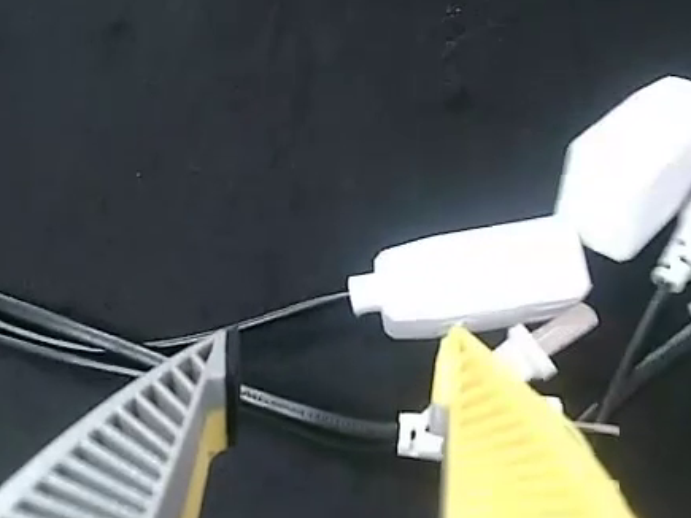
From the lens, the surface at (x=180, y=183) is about 0.211 m away.
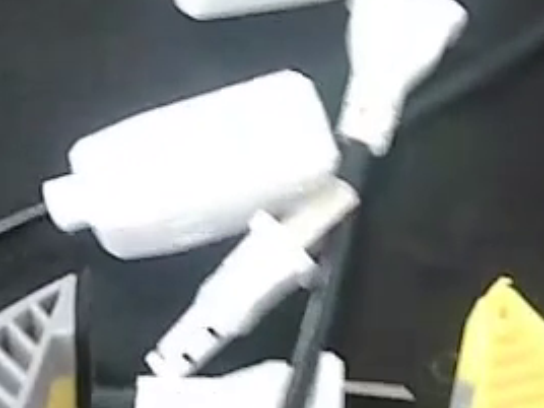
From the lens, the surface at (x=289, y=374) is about 0.181 m away.
